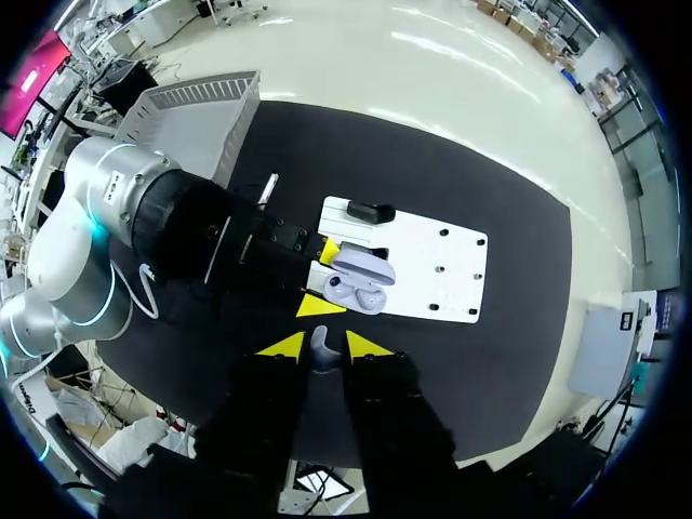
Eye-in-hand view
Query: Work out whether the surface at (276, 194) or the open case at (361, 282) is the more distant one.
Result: The surface at (276, 194).
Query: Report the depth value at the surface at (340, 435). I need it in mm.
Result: About 298 millimetres from the camera.
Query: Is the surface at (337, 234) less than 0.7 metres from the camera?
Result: Yes
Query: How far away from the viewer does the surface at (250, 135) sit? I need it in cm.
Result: The camera is 36.2 centimetres from the surface at (250, 135).
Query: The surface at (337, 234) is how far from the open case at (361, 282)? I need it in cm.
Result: Around 17.9 centimetres, point to point.
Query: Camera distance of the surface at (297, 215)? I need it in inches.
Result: The camera is 13.5 inches from the surface at (297, 215).
